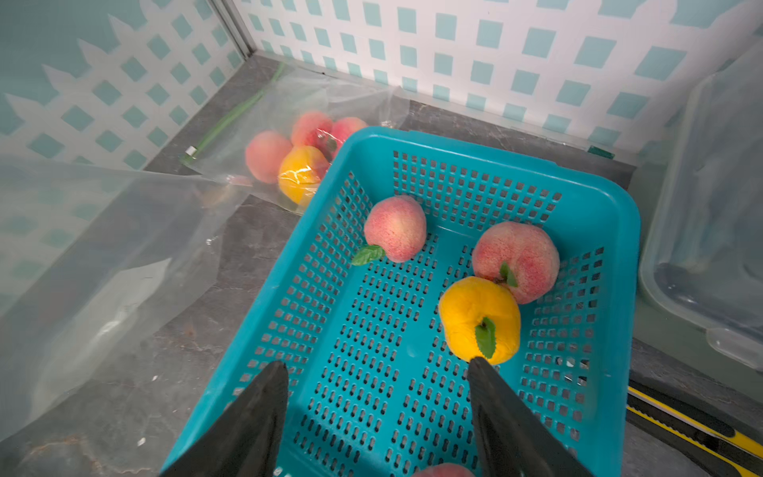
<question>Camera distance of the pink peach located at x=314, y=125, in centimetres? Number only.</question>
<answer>38.0</answer>
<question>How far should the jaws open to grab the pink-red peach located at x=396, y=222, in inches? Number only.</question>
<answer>2.7</answer>
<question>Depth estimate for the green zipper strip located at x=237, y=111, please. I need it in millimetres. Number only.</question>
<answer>501</answer>
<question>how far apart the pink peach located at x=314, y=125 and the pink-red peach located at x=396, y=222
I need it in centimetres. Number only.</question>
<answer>19.8</answer>
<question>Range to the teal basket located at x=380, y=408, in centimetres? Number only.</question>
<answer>27.4</answer>
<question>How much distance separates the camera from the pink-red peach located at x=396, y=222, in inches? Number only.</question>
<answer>11.1</answer>
